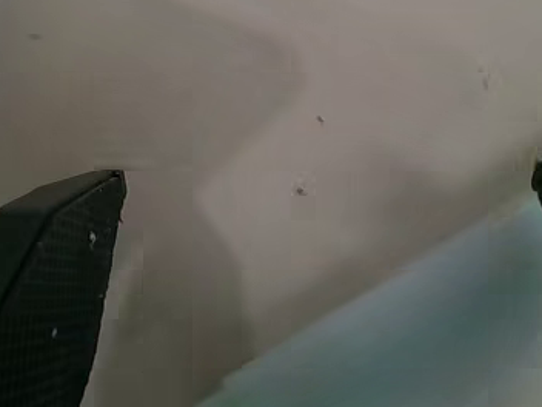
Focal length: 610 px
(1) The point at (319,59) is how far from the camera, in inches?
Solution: Looks like 5.9 inches.
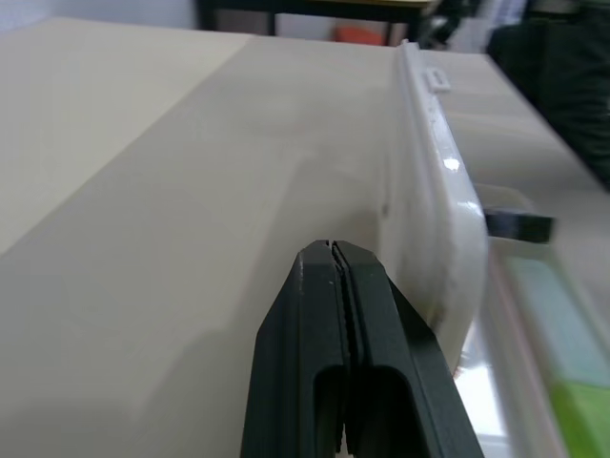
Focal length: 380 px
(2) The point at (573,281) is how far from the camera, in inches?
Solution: Looks like 8.6 inches.
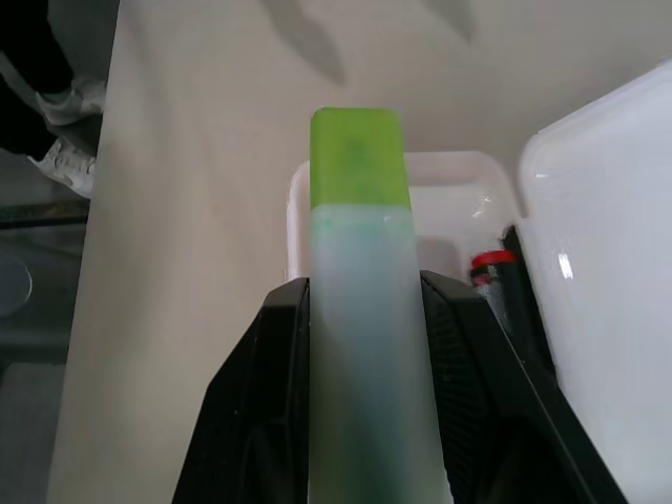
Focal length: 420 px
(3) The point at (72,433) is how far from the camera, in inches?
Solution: Looks like 5.9 inches.
